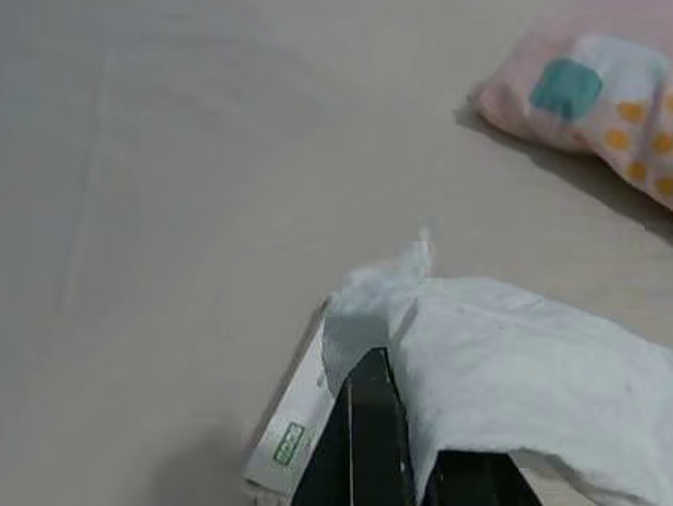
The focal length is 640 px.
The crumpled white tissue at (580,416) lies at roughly 8.2 centimetres from the camera.
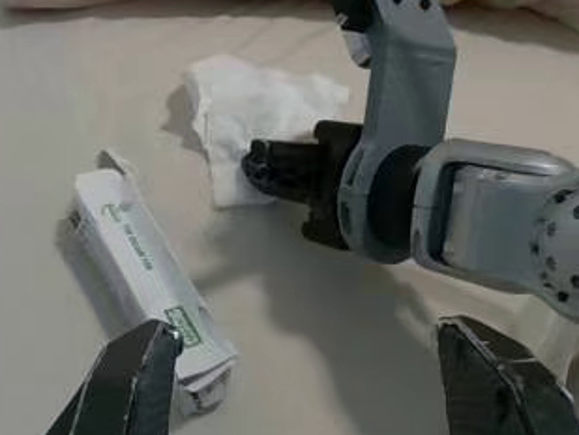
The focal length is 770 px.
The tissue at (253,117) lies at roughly 49.3 centimetres from the camera.
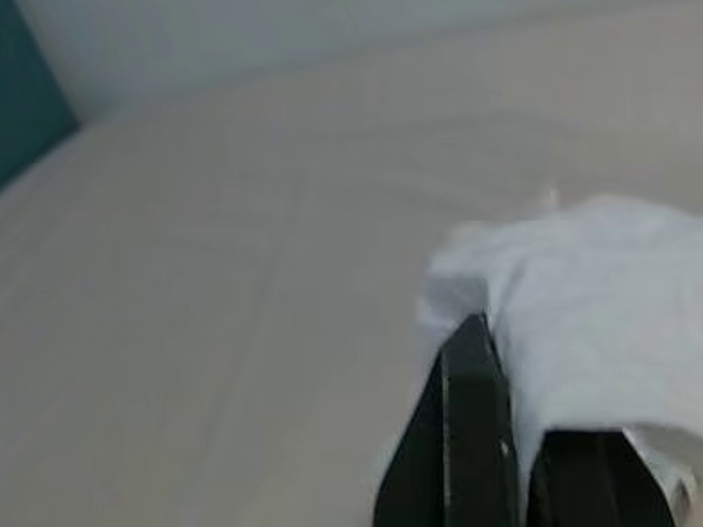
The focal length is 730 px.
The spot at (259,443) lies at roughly 35.6 centimetres from the camera.
